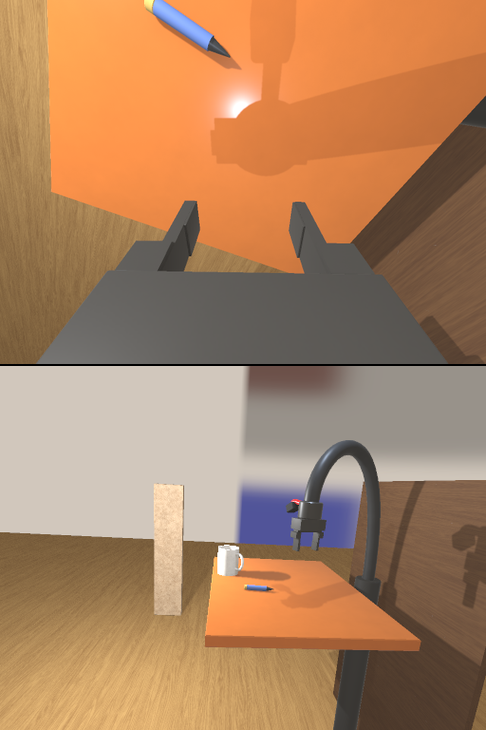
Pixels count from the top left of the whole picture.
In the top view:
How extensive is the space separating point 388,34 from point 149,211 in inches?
15.90

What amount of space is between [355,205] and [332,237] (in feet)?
0.229

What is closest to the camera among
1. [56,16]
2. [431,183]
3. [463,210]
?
[56,16]

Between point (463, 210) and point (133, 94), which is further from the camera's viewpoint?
point (463, 210)

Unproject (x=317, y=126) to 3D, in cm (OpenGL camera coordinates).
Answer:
(10.0, 7.4, -25.4)

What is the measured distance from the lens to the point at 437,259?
34.4 cm

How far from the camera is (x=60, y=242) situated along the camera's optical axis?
1369 mm

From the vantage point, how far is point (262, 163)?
0.917 ft

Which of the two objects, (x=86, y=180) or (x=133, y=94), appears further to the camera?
(x=86, y=180)

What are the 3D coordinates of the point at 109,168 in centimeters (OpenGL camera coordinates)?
(-20.5, 2.0, -29.1)

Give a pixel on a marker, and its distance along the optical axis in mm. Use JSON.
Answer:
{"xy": [184, 26], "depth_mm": 199}

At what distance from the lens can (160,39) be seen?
0.218 meters

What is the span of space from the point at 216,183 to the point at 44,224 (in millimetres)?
1688

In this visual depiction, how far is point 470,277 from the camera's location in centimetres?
29.6

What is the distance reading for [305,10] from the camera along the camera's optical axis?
0.203 meters

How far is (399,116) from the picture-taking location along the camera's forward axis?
0.245 metres

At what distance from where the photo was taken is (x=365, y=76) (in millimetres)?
227

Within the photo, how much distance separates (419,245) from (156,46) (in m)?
0.559
